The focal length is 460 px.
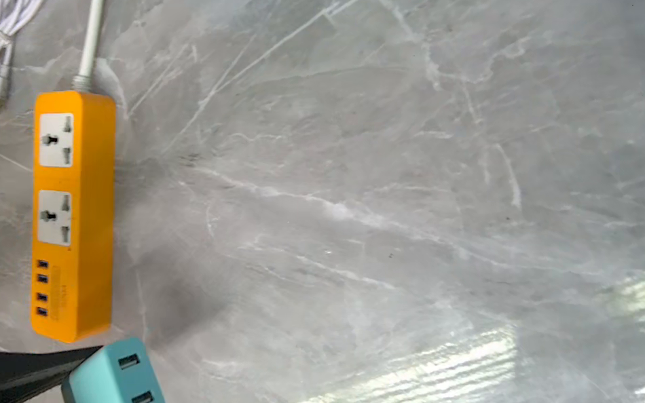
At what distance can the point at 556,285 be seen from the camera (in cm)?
21.4

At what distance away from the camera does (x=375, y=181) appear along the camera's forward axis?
23.9 cm

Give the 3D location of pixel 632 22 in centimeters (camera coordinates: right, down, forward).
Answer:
(11.8, -6.6, 20.1)

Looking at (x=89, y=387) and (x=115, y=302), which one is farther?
(x=115, y=302)

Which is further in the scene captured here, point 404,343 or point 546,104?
point 404,343

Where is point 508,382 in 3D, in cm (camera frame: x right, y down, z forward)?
(7.9, 7.4, 22.2)

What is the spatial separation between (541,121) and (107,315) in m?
0.28

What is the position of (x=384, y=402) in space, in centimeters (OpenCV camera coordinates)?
(2.8, 9.4, 24.2)

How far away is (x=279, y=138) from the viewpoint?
0.26 metres

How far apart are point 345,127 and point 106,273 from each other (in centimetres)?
19.4

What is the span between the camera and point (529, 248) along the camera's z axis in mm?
217

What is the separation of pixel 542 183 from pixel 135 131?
0.780 feet

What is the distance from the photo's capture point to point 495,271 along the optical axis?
0.22 m

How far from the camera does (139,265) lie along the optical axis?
0.30 metres

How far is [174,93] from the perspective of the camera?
0.28 meters

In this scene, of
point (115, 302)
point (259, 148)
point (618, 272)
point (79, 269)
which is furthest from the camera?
point (115, 302)

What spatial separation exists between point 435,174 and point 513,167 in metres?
0.03

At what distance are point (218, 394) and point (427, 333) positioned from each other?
133mm

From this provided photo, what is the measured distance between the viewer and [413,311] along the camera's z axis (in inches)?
9.25

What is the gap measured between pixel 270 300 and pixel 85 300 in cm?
13.3

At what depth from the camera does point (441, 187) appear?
0.748 feet

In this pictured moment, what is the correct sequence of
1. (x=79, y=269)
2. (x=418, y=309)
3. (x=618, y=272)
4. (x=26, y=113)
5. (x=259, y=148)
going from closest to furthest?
(x=618, y=272) → (x=418, y=309) → (x=259, y=148) → (x=79, y=269) → (x=26, y=113)

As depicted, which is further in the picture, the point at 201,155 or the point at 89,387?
the point at 201,155
